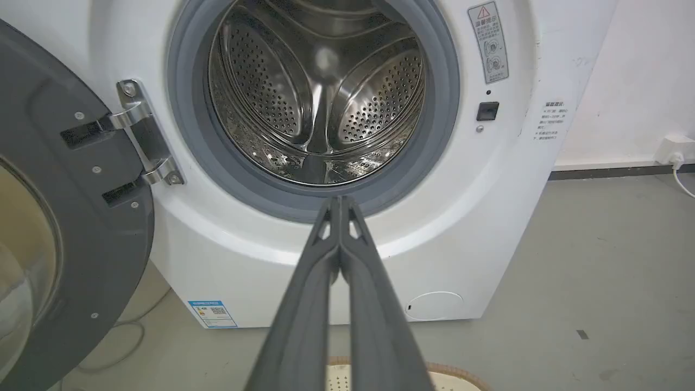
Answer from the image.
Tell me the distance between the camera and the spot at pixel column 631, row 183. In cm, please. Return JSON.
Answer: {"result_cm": 92.0}
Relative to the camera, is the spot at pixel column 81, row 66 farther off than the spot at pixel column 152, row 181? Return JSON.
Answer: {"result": false}
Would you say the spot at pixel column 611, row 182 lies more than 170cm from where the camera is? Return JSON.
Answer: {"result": false}
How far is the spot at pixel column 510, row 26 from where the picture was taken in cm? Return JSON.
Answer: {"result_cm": 25.7}
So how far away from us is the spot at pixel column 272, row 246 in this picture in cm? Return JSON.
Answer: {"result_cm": 44.6}
